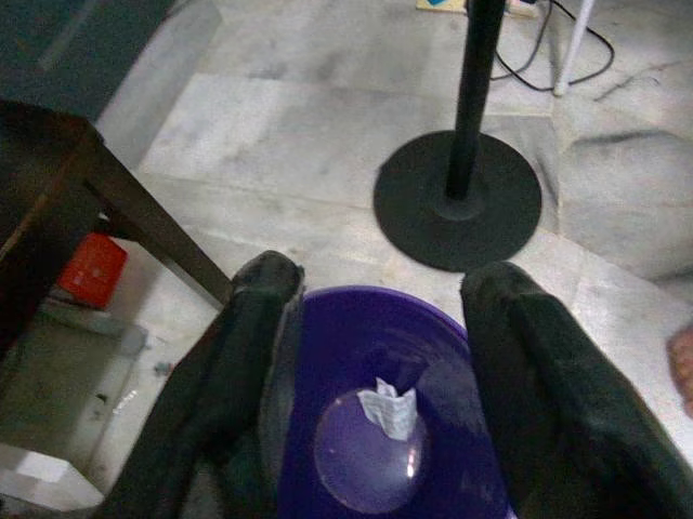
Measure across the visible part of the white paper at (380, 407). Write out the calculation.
True size ~ 8.2 cm
Edges: (359, 401), (416, 417)
Size in pixels = sqrt((416 - 359)**2 + (417 - 401)**2) = 59 px
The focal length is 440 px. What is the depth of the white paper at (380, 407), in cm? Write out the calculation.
Distance from the camera = focal length * true size / size in pixels = 440 * 8.2 / 59 = 61.2 cm
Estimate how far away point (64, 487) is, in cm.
52.9
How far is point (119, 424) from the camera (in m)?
0.699
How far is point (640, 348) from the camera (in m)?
0.649
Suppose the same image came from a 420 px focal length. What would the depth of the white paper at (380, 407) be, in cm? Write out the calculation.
Distance from the camera = focal length * true size / size in pixels = 420 * 8.2 / 59 = 58.4 cm
